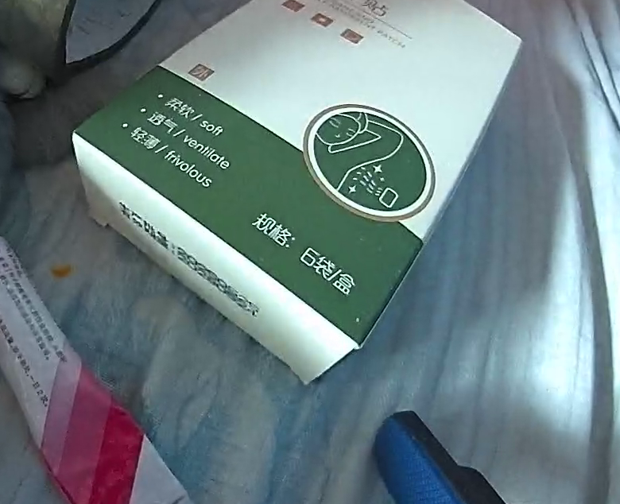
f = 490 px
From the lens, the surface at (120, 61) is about 0.15 meters away.
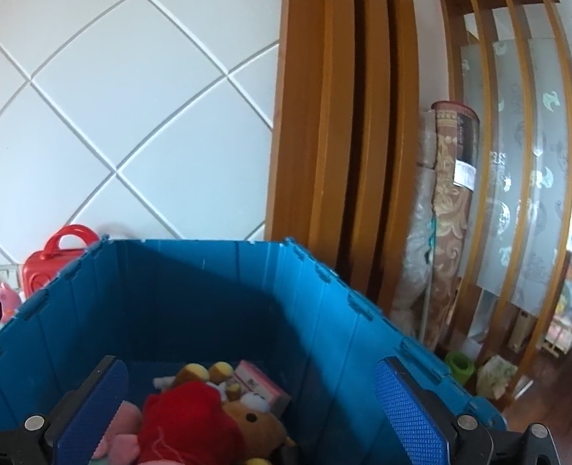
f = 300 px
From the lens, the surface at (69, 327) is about 0.30 meters away.
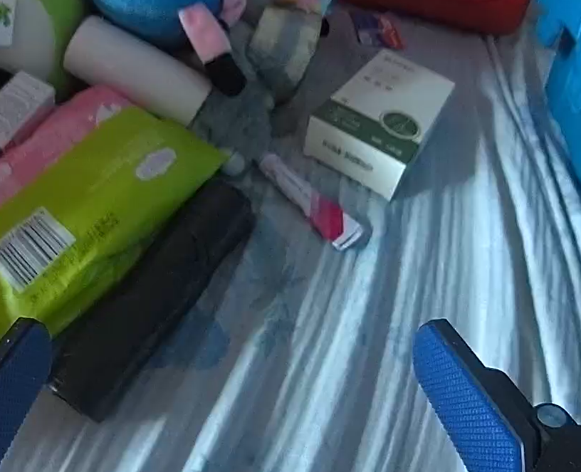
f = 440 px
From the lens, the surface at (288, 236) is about 0.27 meters away.
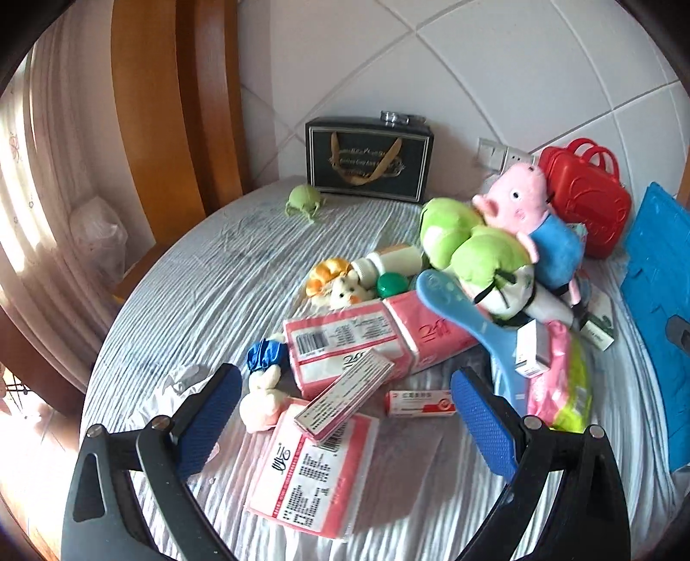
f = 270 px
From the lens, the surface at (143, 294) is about 0.37 meters away.
